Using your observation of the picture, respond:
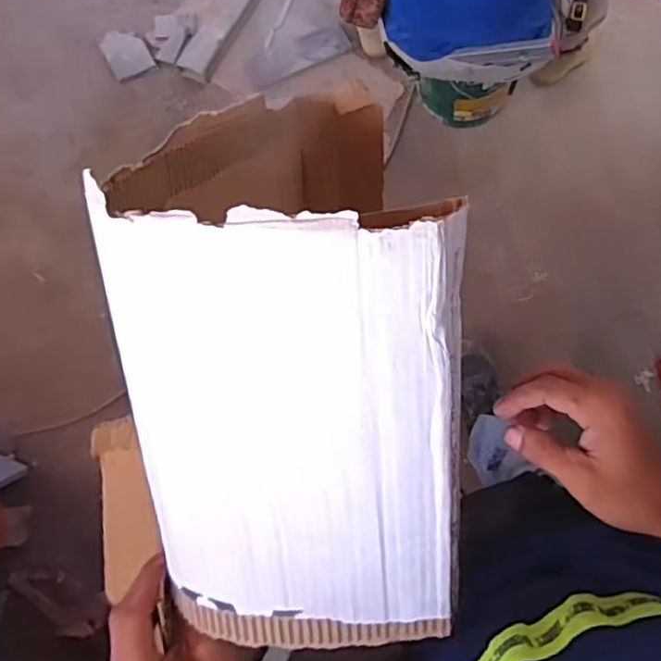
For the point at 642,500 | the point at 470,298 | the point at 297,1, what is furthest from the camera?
the point at 297,1

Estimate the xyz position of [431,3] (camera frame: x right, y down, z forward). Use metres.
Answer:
(0.194, -0.631, 1.071)

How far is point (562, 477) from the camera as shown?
0.39 metres

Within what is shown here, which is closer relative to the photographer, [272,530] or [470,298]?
[272,530]

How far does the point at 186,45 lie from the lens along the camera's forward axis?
1.77 m

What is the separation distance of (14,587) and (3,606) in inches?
1.36

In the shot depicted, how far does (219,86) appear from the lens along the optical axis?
1737 millimetres

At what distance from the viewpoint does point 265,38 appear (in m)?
1.74

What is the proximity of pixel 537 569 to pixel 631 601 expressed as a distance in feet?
0.34

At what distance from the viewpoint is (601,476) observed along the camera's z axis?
1.231 ft

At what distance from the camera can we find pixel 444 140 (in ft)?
5.32

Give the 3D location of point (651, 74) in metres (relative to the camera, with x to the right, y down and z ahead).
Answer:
(0.939, -0.742, 1.552)

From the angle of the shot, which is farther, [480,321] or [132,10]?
[132,10]

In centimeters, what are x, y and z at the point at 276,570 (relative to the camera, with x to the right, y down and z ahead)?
(-2.7, 14.5, 43.1)

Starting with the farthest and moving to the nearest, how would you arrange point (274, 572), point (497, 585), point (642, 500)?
point (497, 585) → point (274, 572) → point (642, 500)

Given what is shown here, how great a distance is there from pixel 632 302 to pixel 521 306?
0.953 ft

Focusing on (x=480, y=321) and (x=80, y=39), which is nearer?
(x=480, y=321)

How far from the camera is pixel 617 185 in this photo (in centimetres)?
152.8

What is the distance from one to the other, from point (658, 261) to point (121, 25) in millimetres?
1670

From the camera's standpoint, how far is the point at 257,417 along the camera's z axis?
0.40m

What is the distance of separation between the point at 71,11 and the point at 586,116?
61.07 inches

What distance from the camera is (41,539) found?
1545 millimetres

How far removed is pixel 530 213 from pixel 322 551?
4.252ft
